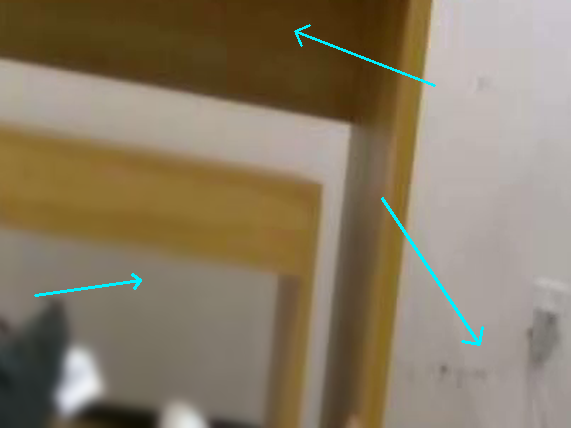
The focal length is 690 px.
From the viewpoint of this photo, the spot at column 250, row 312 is 1.55 meters away.
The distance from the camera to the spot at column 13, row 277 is 1.50 meters.
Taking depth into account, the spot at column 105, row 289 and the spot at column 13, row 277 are 0.19 meters apart.
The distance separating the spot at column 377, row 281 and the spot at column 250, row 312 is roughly 0.73 meters.
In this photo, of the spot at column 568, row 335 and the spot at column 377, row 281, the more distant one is the spot at column 568, row 335.
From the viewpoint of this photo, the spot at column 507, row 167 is 1.57 meters away.
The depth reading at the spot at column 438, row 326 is 1.56 meters.
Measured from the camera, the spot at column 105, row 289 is 1.52 meters away.
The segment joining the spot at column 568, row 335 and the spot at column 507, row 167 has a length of 0.33 meters.
